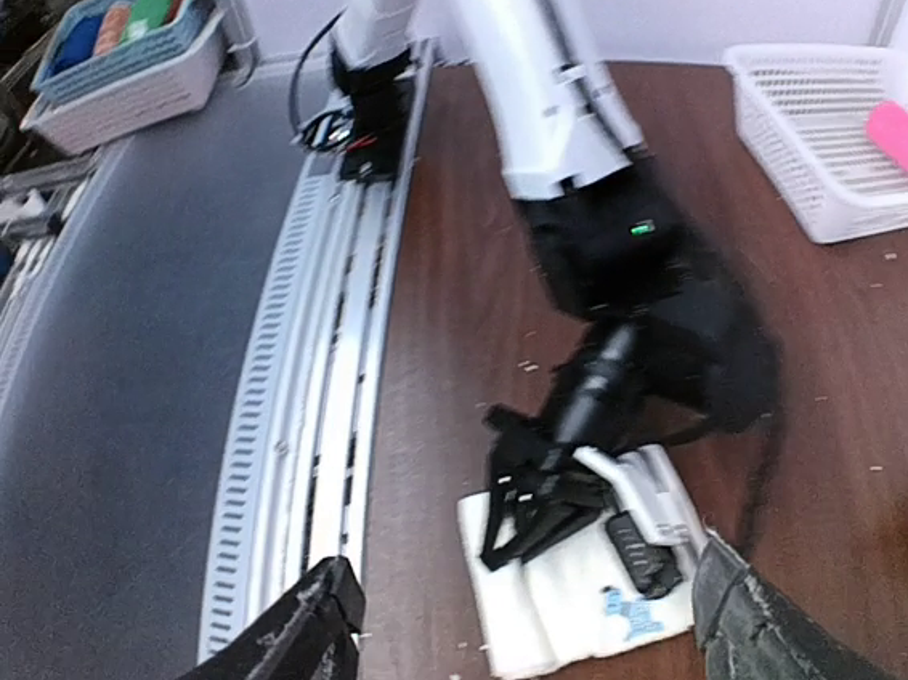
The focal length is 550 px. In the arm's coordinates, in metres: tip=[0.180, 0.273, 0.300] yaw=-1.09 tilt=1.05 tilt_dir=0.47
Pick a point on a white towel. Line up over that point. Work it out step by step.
White towel: at (554, 611)
Where the gripper would land: (530, 628)
Gap right in the image ≈ 0.016 m
Gap up in the image ≈ 0.011 m
Image right, in the arm's axes = (cos(yaw), sin(yaw)) = (cos(-1.09), sin(-1.09)) = (0.462, -0.887)
Image up, in the arm's axes = (-sin(yaw), cos(yaw)) = (0.887, 0.462)
Move = gap right · image right + gap up · image up = 0.016 · (0.462, -0.887) + 0.011 · (0.887, 0.462) = (0.017, -0.009) m
New position = tip + move = (0.180, 0.273) + (0.017, -0.009) = (0.197, 0.264) m
Length of the move = √(0.017² + (-0.009)²) = 0.019 m
Already lined up (within 0.02 m)? 0.019 < 0.02, so yes
